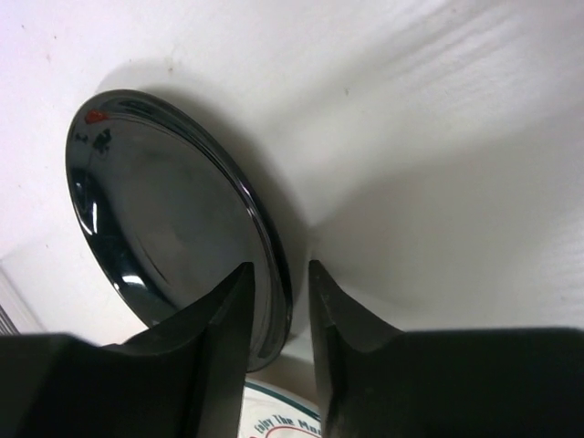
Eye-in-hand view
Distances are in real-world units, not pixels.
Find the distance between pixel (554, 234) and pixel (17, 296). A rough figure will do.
Around 56 centimetres.

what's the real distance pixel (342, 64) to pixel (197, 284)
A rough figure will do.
Around 13 centimetres.

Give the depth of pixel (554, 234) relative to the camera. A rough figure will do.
Around 10 centimetres.

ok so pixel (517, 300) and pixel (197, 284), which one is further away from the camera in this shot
Pixel (197, 284).

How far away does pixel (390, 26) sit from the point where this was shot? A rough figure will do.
Around 10 centimetres.

